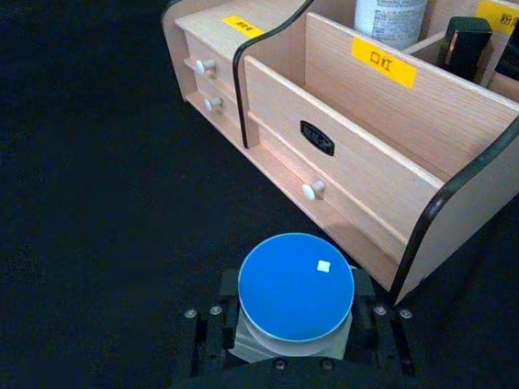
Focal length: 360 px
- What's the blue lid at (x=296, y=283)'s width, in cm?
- 4.6 cm
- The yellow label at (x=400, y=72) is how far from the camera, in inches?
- 8.5 in
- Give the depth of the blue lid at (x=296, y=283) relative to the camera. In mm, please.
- 145 mm
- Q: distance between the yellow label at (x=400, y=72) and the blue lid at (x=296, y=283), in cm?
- 14.2 cm
